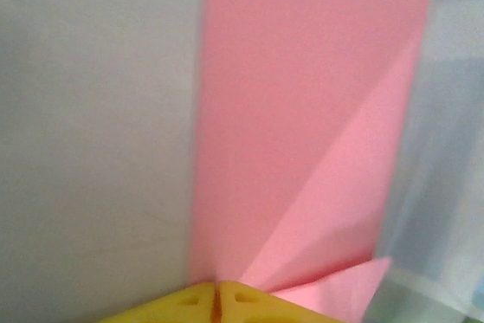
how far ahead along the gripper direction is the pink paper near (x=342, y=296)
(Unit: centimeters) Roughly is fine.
The pink paper near (x=342, y=296) is 3 centimeters ahead.
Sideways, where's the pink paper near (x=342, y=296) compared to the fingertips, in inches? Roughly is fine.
2 inches to the right to line up with the pink paper near (x=342, y=296).
